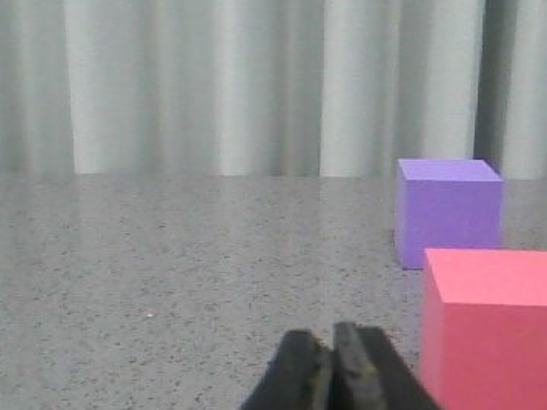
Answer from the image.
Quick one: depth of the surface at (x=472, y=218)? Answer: Roughly 0.467 metres
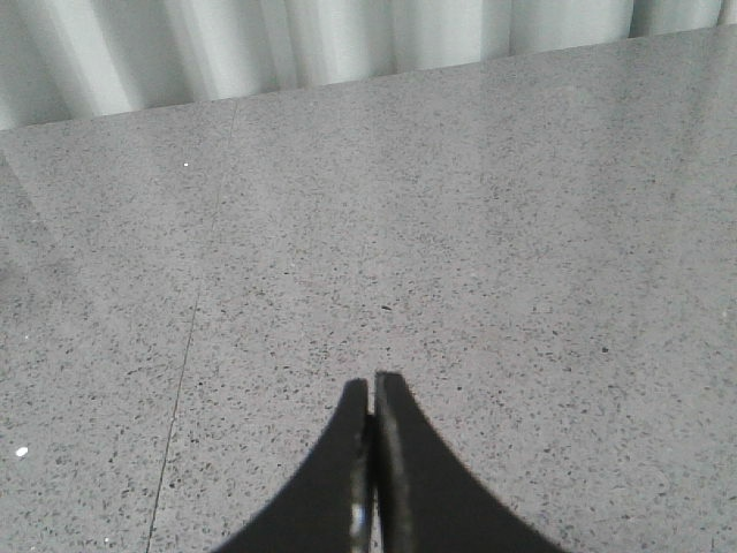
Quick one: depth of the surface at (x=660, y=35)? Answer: Roughly 0.660 metres
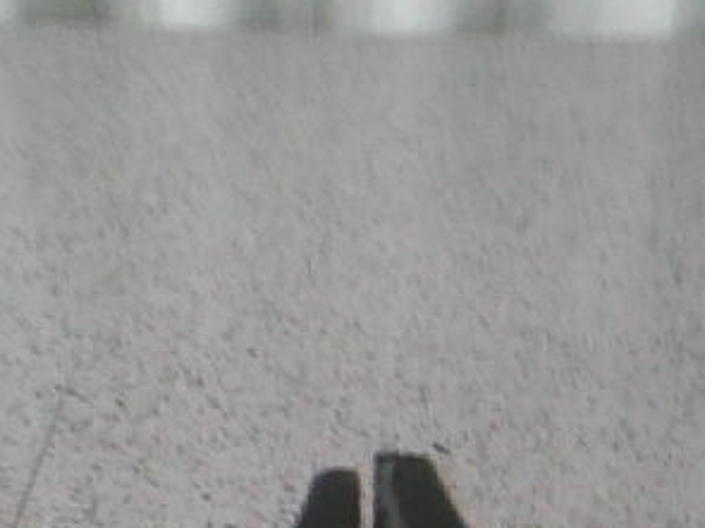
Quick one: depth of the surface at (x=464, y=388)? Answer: Roughly 0.401 metres
